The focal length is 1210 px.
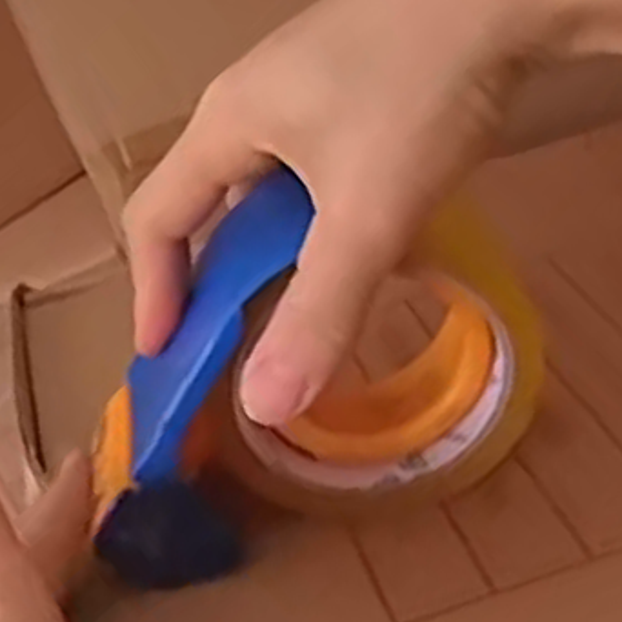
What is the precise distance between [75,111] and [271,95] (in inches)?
12.92

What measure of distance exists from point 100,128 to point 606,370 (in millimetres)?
315

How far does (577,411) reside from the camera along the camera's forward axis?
0.399m

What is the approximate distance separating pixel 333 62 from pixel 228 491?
135 mm

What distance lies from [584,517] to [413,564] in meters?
0.052

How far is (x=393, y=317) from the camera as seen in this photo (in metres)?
0.456

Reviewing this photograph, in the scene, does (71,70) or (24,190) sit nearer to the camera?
(71,70)

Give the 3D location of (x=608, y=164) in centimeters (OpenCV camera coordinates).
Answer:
(12.7, -6.3, 52.1)

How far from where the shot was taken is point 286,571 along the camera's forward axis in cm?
36.0

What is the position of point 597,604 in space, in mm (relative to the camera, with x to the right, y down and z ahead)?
(77, 79, 330)

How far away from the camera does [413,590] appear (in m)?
0.345

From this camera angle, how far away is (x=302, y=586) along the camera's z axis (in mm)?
353

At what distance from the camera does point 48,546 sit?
1.165ft

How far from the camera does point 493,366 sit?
14.13 inches

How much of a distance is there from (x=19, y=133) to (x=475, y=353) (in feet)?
1.607

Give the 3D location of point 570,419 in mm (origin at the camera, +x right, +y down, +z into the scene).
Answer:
(84, 35, 396)

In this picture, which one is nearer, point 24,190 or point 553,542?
point 553,542

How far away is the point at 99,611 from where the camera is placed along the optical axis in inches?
14.27

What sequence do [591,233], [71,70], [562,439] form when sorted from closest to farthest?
[562,439] < [591,233] < [71,70]

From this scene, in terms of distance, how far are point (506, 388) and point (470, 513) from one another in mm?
42

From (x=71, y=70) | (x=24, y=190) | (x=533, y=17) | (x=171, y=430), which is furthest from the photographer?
(x=24, y=190)

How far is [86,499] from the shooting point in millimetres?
365
